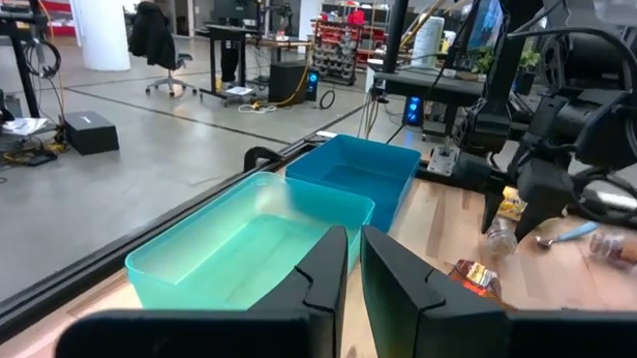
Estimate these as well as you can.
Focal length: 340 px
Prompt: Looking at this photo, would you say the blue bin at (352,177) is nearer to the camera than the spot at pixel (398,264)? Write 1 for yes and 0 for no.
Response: 0

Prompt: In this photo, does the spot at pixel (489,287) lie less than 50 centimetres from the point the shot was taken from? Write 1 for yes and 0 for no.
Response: 1

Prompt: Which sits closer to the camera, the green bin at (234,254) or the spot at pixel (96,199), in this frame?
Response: The green bin at (234,254)

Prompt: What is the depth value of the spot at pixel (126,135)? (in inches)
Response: 128.8 inches

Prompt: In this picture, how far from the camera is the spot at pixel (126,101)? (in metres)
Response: 4.196 metres

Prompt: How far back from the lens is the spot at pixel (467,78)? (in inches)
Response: 46.8 inches

